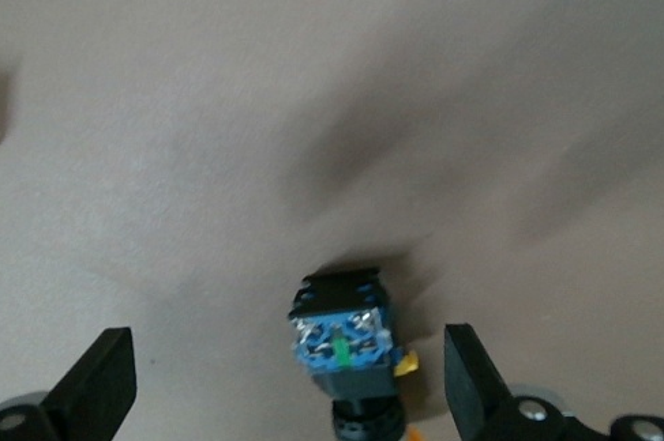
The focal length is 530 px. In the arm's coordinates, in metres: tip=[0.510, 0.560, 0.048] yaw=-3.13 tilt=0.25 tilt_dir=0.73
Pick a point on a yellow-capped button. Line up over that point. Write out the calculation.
Yellow-capped button: pixel (351, 354)
Spot straight below the gripper: (321, 255)
Error right in the picture ≈ 0.016 m
Error up in the picture ≈ -0.024 m
Picture right, in the arm's axes = (cos(yaw), sin(yaw)) = (cos(-3.13), sin(-3.13)) = (-1.000, -0.012)
Picture up, in the arm's axes = (-sin(yaw), cos(yaw)) = (0.012, -1.000)
Move = error right × picture right + error up × picture up = 0.016 × (-1.000, -0.012) + (-0.024) × (0.012, -1.000) = (-0.016, 0.024) m
Goal = tip + move = (0.510, 0.560) + (-0.016, 0.024) = (0.494, 0.584) m
Distance to move = √((-0.016)² + 0.024²) = 0.029 m
Lined up to begin with (within 0.02 m)? 0.029 ≥ 0.02, so no
